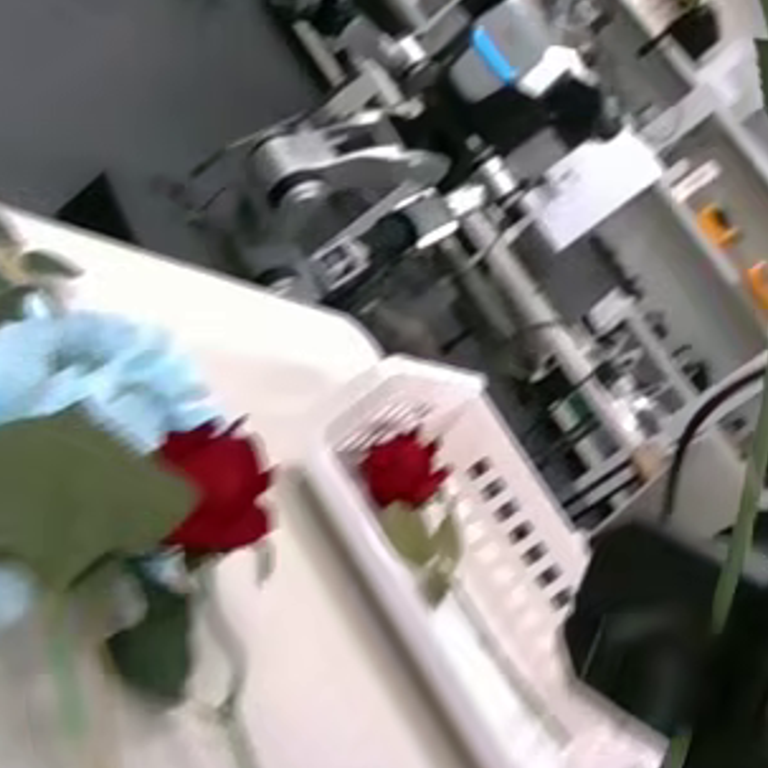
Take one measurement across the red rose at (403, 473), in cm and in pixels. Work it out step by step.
Actual size: about 6.4 cm
Edges: (388, 439), (418, 506)
Size in pixels = sqrt((418 - 388)^2 + (506 - 439)^2) = 73 px
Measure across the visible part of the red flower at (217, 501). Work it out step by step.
Actual size: about 6.6 cm
Edges: (207, 424), (225, 552)
Size in pixels = sqrt((225 - 207)^2 + (552 - 424)^2) = 129 px
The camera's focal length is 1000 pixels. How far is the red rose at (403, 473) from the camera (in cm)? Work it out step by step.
Distance from the camera = focal length * actual size / size in pixels = 1000 * 6.4 / 73 = 87.7 cm
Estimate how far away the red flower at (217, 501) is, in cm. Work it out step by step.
Distance from the camera = focal length * actual size / size in pixels = 1000 * 6.6 / 129 = 51.2 cm
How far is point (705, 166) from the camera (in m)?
5.988
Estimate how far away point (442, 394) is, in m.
0.909
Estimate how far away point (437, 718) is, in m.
0.748
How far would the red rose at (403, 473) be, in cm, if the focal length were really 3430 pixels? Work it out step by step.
Distance from the camera = focal length * actual size / size in pixels = 3430 * 6.4 / 73 = 300.7 cm
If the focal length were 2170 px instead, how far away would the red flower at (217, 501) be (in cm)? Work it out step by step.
Distance from the camera = focal length * actual size / size in pixels = 2170 * 6.6 / 129 = 111.0 cm
